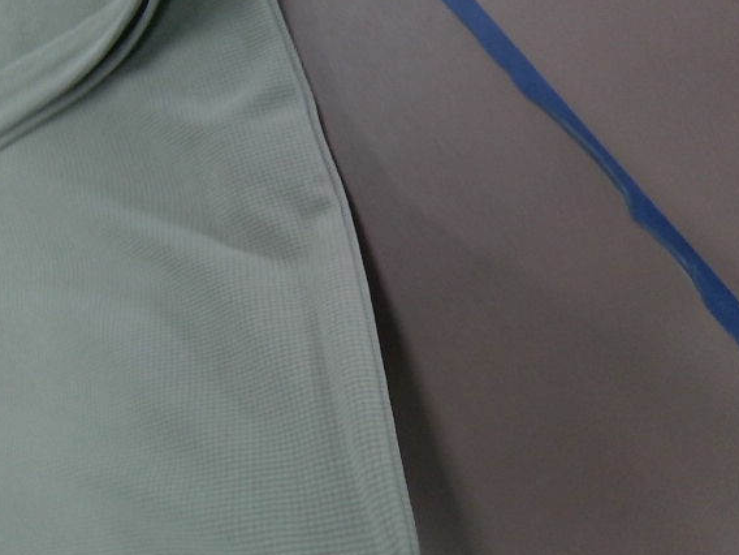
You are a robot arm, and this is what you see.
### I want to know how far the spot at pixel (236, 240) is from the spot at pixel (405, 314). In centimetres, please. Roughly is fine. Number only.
8

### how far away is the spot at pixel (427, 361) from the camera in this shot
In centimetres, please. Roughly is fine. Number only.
24

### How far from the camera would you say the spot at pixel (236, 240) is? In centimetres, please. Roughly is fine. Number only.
26

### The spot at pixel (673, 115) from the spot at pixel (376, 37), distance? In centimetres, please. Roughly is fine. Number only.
12

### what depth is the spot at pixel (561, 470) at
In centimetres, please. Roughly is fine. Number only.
23

